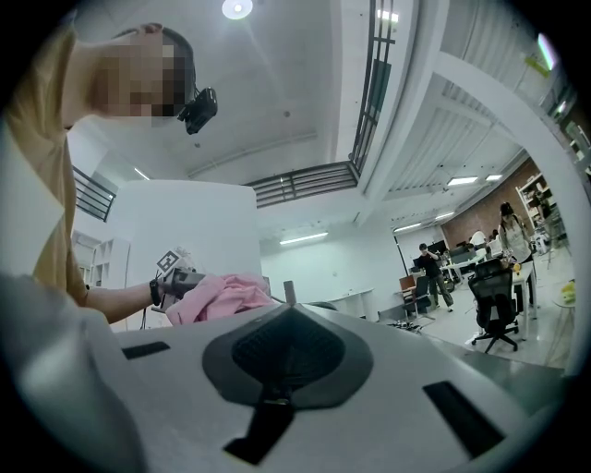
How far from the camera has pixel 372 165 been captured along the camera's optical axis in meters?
2.033

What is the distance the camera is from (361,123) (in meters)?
2.219

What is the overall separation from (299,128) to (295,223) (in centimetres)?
384.9

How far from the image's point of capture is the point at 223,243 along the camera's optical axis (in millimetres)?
1031

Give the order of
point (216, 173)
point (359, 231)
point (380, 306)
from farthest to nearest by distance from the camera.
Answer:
point (216, 173), point (359, 231), point (380, 306)

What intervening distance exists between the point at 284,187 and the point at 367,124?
7.330 feet

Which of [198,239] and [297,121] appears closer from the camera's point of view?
[198,239]

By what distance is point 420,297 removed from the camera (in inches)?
89.07

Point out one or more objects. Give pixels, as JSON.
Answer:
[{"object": "pink garment", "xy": [222, 297]}]

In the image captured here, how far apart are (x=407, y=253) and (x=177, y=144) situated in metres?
9.709

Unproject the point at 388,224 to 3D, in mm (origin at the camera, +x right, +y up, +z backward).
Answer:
(2794, 302, -3776)

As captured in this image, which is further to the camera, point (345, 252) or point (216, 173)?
point (216, 173)

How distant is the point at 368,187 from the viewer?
2.488m

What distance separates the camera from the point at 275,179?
11.264 ft

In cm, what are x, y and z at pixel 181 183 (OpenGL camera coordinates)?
(-140.0, 63.1, -136.8)

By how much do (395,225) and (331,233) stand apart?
8.880 ft

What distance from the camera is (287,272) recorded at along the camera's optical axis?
356.9 centimetres

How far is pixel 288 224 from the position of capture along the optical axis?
3.166 m
